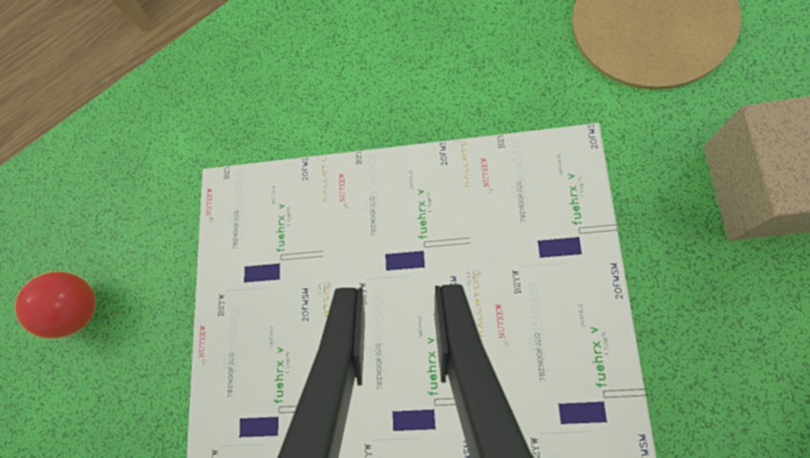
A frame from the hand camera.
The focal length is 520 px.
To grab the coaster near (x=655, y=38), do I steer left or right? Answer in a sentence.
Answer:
With the gripper as reference, the coaster near (x=655, y=38) sits to the right.
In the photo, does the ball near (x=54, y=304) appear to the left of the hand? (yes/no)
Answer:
yes
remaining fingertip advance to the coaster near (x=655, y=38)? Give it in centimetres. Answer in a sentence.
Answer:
In the pointing direction, the distance still to close between the jaws and the coaster near (x=655, y=38) is 22.4 centimetres.
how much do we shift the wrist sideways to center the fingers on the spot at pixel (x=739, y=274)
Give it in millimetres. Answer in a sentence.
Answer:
The lateral shift required before the jaws line up with the spot at pixel (x=739, y=274) is 181 millimetres right.
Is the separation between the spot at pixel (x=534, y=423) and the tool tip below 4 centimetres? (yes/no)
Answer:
no
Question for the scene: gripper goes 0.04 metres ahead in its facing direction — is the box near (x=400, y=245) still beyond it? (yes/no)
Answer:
yes
